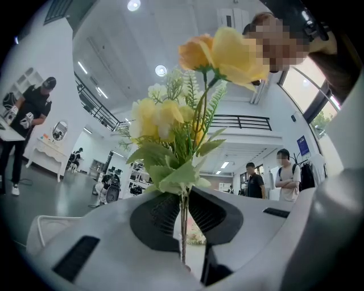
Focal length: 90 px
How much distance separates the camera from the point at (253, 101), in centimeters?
roughly 287.0 centimeters
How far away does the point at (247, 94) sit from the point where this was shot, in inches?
roughly 117.4 inches
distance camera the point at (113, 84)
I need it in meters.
roughly 3.454 meters
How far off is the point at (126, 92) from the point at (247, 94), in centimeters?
roughly 633.9 centimeters
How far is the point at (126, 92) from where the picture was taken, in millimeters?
roughly 4077 millimeters
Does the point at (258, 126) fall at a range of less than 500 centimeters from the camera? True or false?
true
